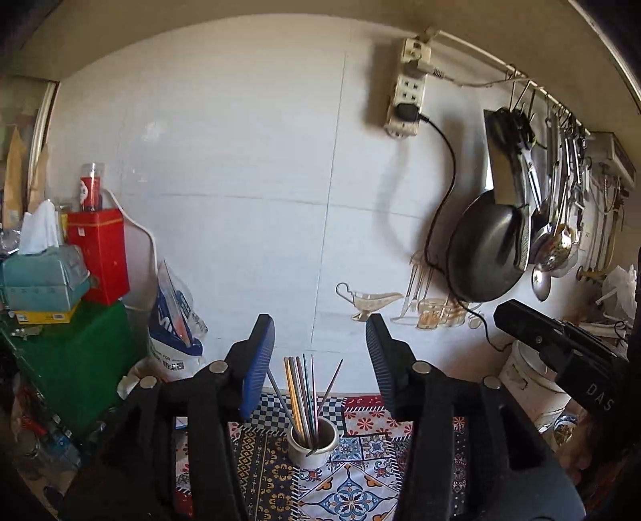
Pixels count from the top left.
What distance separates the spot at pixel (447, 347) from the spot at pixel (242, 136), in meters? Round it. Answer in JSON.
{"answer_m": 0.62}
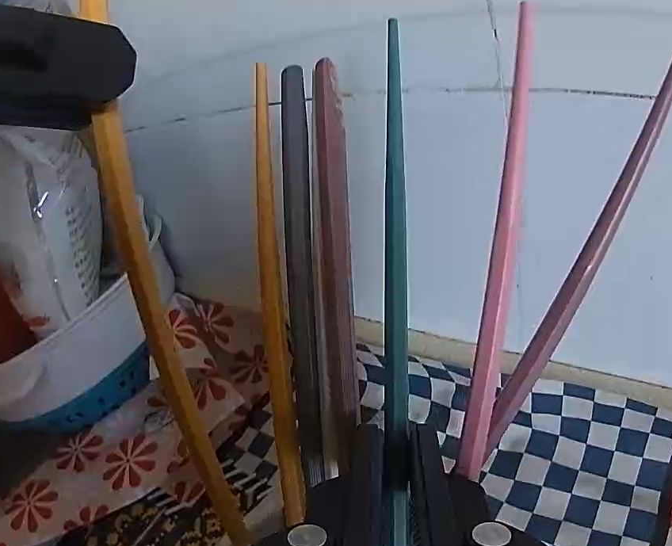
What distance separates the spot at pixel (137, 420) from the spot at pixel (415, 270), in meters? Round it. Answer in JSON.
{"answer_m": 0.21}
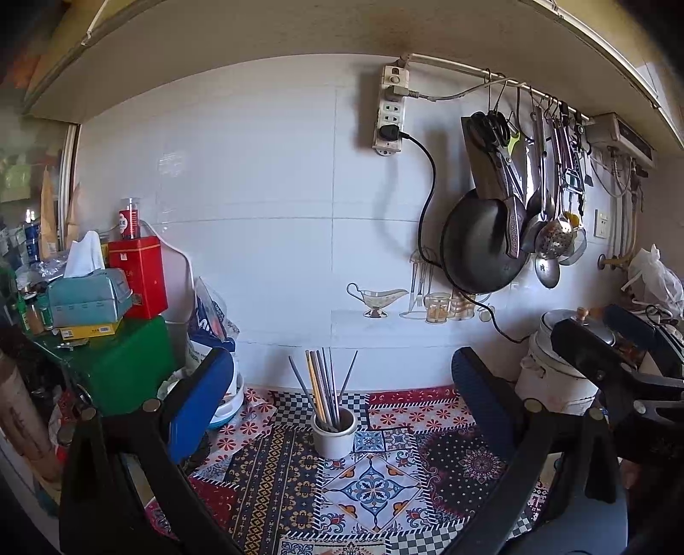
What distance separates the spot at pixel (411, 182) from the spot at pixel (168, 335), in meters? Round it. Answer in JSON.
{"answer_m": 0.67}
